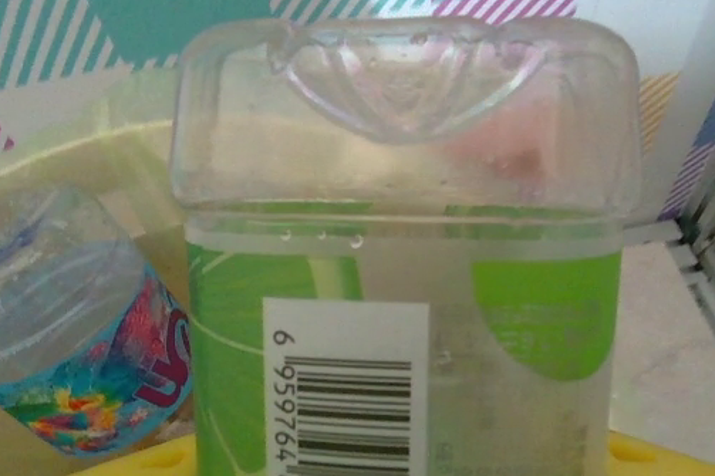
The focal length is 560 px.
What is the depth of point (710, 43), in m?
0.372
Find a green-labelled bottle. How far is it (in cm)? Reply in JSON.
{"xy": [508, 375], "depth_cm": 5.8}
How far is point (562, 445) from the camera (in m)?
0.062
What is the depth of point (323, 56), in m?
0.063
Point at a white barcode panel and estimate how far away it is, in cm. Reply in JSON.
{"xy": [344, 438], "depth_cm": 5.9}
